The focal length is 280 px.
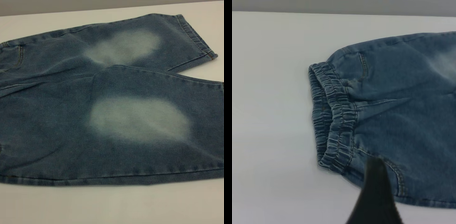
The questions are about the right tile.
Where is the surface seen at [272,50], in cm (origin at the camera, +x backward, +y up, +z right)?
(-63.3, 13.7, -15.8)

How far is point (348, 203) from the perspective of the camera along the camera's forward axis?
1.465 ft

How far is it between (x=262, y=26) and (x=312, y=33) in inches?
4.66

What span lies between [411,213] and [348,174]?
113 millimetres

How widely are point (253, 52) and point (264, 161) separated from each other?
26.8 cm

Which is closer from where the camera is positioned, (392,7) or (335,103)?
(335,103)

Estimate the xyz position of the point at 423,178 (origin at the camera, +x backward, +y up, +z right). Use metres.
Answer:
(-0.461, -0.106, 0.127)

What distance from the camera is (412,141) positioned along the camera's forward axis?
493 mm

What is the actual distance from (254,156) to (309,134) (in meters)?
0.10

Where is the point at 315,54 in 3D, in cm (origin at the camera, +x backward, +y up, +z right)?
(-64.2, 13.1, -6.3)

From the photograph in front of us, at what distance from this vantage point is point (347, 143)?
1.587 feet

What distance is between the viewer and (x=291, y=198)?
441mm

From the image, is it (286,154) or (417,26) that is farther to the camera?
(417,26)

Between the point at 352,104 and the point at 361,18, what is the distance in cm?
31.3

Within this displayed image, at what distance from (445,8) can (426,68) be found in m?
0.34

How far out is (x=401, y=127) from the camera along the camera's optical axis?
1.658 ft

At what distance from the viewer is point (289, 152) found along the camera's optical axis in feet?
1.60

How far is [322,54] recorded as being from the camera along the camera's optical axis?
642 millimetres

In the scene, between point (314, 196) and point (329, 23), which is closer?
point (314, 196)

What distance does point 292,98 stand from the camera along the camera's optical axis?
55.8cm

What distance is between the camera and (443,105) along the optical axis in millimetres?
544
